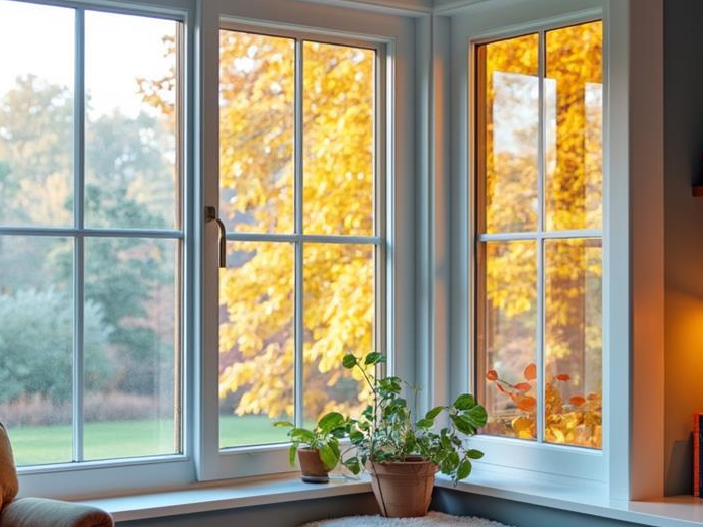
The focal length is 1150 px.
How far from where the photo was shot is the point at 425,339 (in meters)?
4.24

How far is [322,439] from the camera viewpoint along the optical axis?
3.92 meters

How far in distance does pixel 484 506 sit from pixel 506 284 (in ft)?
2.54

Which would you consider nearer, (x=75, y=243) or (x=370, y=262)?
(x=75, y=243)

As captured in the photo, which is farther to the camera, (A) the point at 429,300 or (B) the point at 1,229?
(A) the point at 429,300

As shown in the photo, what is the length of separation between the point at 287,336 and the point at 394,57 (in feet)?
3.64

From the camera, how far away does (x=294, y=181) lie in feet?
13.3

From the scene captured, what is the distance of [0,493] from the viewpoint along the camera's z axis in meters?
3.07

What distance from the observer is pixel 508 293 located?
13.4 feet

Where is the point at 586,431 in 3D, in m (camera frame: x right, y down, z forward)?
(0.77, 0.55, 3.80)

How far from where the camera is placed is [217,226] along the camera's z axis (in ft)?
12.6

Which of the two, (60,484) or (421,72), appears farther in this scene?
(421,72)

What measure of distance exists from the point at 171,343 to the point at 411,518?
97 cm

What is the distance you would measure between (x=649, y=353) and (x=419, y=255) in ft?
3.29

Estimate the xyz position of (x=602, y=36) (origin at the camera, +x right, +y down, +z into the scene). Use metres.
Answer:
(0.81, -0.73, 3.76)

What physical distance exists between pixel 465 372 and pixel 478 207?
598mm

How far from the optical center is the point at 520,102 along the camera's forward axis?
13.2ft

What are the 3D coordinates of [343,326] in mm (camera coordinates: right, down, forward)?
(-30, 227, 4171)

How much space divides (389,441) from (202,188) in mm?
1047

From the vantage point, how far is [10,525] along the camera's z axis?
2998mm

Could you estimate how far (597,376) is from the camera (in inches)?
148
